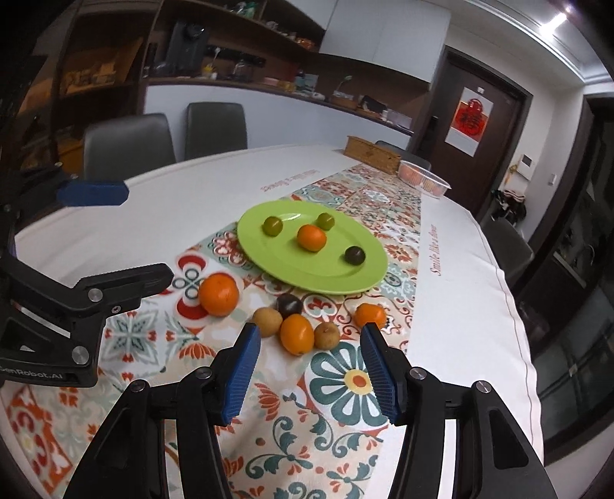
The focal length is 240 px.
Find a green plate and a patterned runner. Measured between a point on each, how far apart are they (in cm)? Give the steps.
Green plate: at (322, 271), depth: about 30.7 cm
Patterned runner: at (303, 437), depth: about 14.8 cm
Difference in the image plane: about 12.7 cm
Depth difference = 30.7 - 14.8 = 15.9 cm
Distance = sqrt(difference in the image plane^2 + depth difference^2) = sqrt(12.7^2 + 15.9^2) = 20.3 cm
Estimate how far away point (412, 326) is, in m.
0.28
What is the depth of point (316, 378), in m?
0.19
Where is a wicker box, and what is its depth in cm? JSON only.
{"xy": [361, 149], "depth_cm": 98.8}
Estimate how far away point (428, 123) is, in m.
1.83
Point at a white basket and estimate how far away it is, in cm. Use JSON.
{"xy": [421, 179], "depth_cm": 86.9}
